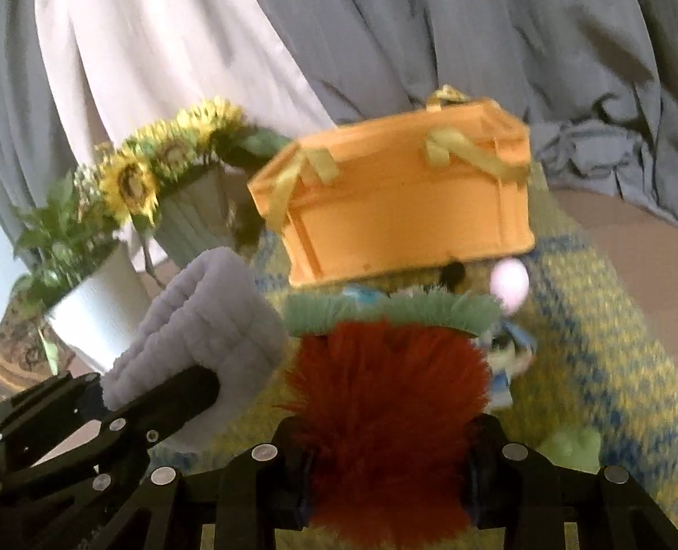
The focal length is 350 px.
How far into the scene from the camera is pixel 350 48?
0.41m

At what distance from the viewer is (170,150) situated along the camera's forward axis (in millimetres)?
371

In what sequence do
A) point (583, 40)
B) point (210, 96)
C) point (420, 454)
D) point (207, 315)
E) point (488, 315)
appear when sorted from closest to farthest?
point (420, 454) < point (488, 315) < point (207, 315) < point (583, 40) < point (210, 96)

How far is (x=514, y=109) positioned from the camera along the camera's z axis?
42.6cm

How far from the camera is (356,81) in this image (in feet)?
1.47

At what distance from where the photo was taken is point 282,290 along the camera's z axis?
16.93 inches

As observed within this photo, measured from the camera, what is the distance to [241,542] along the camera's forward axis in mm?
47

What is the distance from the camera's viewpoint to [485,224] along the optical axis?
0.34 m

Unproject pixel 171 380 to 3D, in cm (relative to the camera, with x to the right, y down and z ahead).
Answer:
(-6.4, 3.8, 11.6)

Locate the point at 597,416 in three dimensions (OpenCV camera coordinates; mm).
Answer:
(175, 97, 177)

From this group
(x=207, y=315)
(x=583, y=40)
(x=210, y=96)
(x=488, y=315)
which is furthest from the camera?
(x=210, y=96)

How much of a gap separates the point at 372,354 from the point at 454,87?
0.46 m

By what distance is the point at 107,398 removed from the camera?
0.11 m

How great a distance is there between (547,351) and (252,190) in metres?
0.32

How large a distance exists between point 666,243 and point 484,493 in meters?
0.43

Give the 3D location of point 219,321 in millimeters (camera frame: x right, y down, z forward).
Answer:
(-46, 17, 127)

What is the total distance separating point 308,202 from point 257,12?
40.0 centimetres

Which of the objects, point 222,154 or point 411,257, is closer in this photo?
point 411,257

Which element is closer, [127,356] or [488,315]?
[488,315]

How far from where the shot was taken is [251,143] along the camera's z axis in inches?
19.19

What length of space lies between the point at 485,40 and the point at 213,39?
39.9 centimetres

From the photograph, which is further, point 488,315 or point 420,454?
point 488,315

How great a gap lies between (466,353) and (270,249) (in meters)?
0.48
